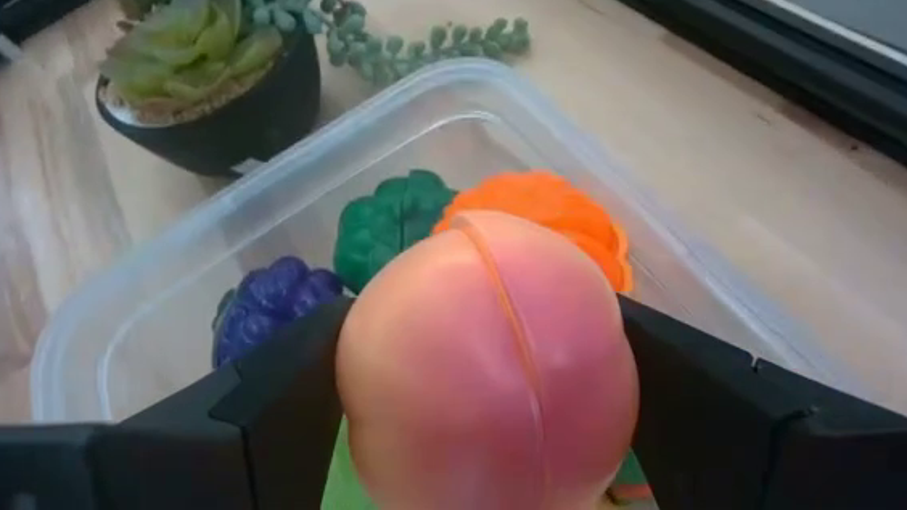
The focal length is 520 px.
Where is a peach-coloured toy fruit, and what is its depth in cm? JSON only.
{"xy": [489, 372], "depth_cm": 7.0}
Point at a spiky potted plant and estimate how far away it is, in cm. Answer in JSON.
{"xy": [209, 66], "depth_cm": 20.5}
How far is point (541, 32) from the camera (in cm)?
26.4
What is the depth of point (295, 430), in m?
0.07
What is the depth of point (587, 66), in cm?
24.5
